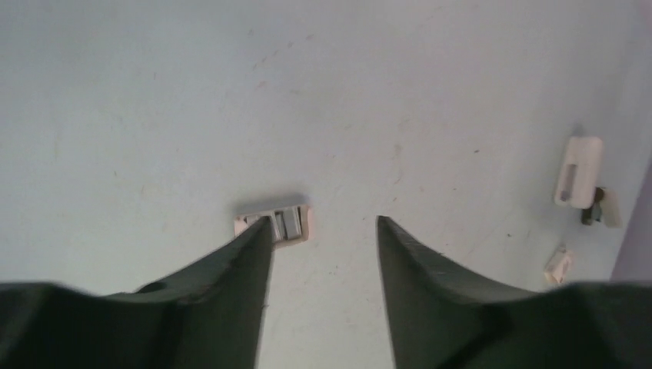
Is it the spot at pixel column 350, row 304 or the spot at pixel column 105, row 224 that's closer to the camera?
Measured from the camera, the closer of the spot at pixel column 350, row 304 and the spot at pixel column 105, row 224 is the spot at pixel column 105, row 224.
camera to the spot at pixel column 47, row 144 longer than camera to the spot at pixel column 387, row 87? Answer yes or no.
no
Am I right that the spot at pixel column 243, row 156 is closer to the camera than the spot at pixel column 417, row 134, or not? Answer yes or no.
yes
